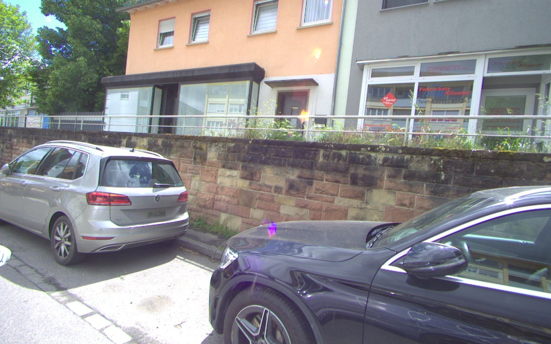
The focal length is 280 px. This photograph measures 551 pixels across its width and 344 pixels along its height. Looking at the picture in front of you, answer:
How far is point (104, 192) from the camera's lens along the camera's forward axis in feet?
11.7

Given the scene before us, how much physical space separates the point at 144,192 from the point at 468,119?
14.5 ft

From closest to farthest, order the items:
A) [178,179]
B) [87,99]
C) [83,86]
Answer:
1. [178,179]
2. [83,86]
3. [87,99]

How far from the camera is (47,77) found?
1689 centimetres

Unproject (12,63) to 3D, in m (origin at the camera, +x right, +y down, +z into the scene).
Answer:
(-19.17, -8.09, 20.54)

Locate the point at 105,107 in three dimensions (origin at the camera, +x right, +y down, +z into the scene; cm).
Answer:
(-813, -330, 1347)

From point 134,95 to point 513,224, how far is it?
13.8 metres

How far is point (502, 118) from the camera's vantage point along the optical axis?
3.50 metres

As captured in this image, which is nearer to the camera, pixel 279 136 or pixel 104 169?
pixel 104 169

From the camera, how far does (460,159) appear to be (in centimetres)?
364

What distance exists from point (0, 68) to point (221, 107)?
17550mm

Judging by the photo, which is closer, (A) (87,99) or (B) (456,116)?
(B) (456,116)

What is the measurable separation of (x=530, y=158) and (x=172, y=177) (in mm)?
4703

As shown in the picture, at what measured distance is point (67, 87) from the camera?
544 inches

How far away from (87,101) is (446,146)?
56.1 feet

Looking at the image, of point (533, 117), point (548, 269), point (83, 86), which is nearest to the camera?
point (548, 269)

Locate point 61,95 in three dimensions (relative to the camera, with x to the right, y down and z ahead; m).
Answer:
(-10.55, -3.99, 13.88)

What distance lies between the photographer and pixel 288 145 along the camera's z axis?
487 centimetres

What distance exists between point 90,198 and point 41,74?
744 inches

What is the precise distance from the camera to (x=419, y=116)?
405cm

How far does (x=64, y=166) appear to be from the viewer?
396 centimetres

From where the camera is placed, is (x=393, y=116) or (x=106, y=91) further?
(x=106, y=91)

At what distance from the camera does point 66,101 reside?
14530 millimetres
